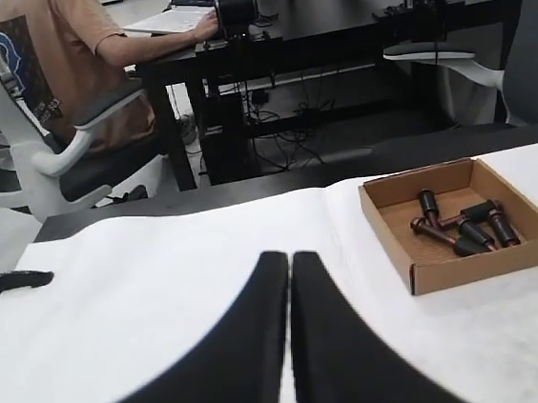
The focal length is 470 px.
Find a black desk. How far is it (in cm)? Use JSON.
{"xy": [360, 17], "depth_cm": 145.3}
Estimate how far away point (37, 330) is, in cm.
50.0
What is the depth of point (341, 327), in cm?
8.1
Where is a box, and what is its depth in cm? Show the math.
Location: (474, 259)
Edges: (380, 241), (532, 203)
Size in pixels = √((532 - 380)² + (241 - 203)²) = 157 px
Actual size ≈ 16.1 cm
Distance = focal length · actual size / size in pixels = 470 · 16.1 / 157 = 48.2 cm
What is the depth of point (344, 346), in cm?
7.5
